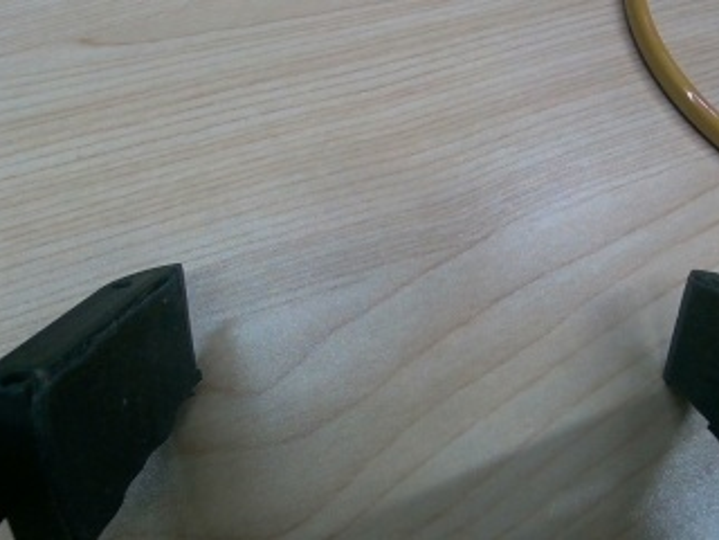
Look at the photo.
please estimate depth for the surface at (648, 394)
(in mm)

Its depth is about 99 mm.

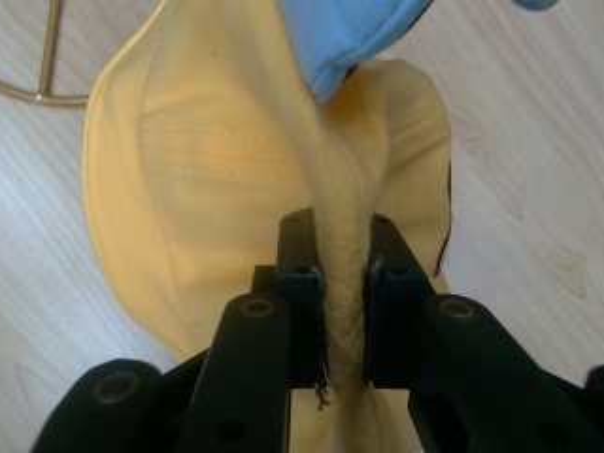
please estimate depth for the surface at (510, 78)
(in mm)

Its depth is about 268 mm.

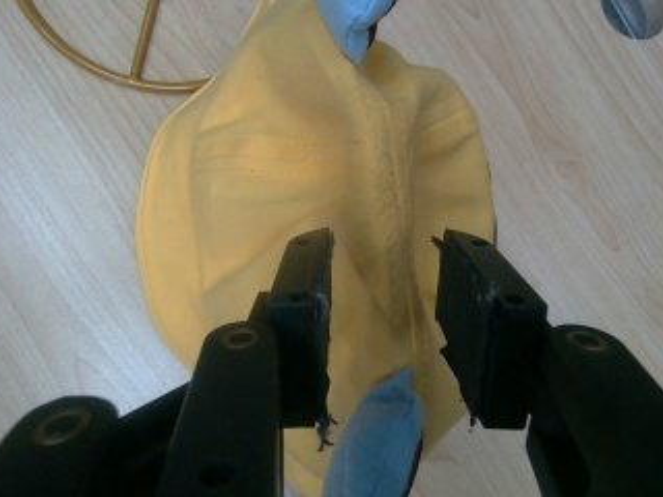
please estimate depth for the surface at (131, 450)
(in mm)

Its depth is about 61 mm.

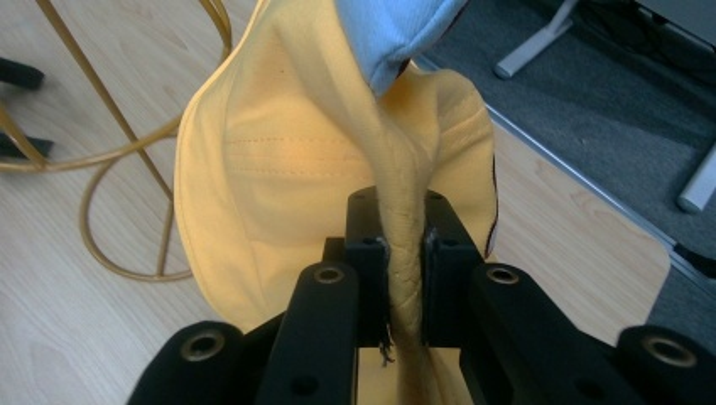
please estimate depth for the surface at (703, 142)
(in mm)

Its depth is about 1305 mm.

